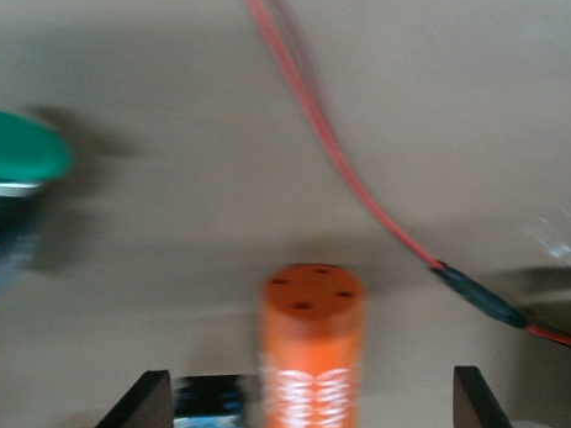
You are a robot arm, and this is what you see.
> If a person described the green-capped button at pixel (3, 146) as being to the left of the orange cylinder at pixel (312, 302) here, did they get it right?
Yes.
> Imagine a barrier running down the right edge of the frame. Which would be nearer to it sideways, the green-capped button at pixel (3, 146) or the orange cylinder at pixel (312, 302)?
The orange cylinder.
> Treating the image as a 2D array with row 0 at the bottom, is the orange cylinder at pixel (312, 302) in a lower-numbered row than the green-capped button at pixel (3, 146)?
Yes.
